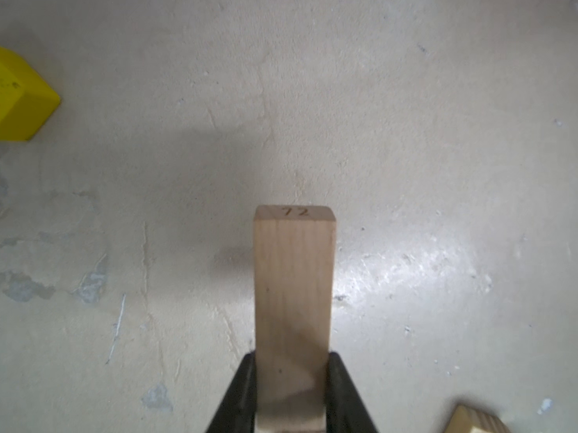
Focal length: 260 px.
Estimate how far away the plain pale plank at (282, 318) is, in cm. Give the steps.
True size ≈ 2.4 cm
Endpoints: (255, 318), (330, 318)
Size in the image = 330 - 255 = 75 px
Distance = focal length × true size / size in the image = 260 × 2.4 / 75 = 8.3 cm
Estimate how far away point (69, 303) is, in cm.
14.1
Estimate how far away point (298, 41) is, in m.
0.129
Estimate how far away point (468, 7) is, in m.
0.129
